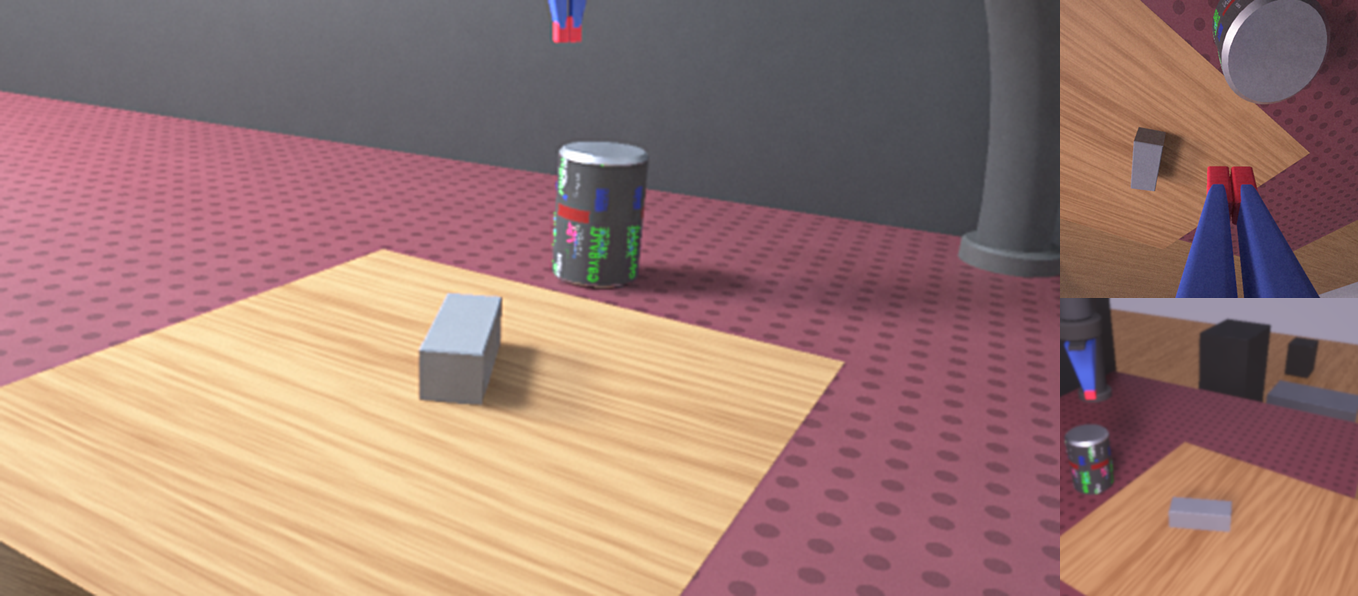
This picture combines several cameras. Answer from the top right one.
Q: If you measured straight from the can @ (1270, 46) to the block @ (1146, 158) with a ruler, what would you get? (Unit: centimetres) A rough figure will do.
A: Approximately 22 cm.
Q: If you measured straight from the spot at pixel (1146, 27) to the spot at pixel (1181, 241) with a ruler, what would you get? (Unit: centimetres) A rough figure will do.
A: Approximately 241 cm.
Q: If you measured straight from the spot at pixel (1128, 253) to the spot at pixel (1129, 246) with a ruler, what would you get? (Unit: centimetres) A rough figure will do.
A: Approximately 18 cm.
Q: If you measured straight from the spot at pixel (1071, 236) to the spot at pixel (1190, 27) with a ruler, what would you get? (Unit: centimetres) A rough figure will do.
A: Approximately 256 cm.
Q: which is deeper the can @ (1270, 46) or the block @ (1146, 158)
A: The block is more distant.
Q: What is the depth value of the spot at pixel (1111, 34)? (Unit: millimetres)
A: Roughly 225 mm from the viewpoint.
